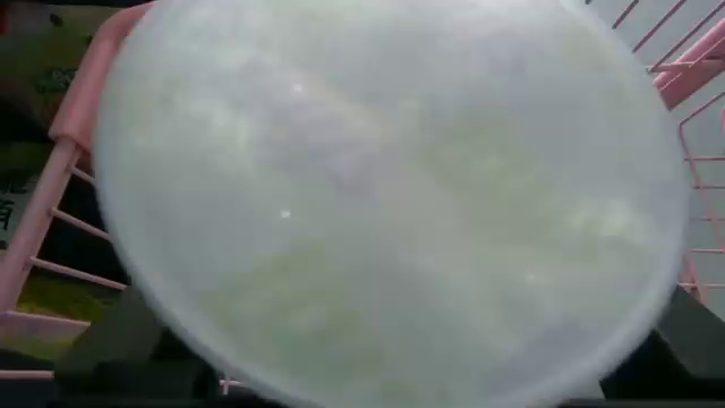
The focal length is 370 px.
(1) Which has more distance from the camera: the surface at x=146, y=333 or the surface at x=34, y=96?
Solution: Farther: the surface at x=34, y=96
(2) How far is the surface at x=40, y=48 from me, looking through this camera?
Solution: 25.0 centimetres or so.
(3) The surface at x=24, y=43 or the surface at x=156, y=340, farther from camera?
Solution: The surface at x=24, y=43 is more distant.
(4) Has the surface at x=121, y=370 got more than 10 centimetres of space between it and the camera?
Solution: No.
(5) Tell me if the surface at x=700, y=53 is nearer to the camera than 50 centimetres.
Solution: Yes.
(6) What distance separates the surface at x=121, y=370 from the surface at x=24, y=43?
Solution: Somewhere around 29.8 centimetres.
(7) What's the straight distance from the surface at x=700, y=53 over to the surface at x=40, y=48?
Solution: I'd say 44.7 centimetres.
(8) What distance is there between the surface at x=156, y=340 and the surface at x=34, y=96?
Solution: About 30.5 centimetres apart.
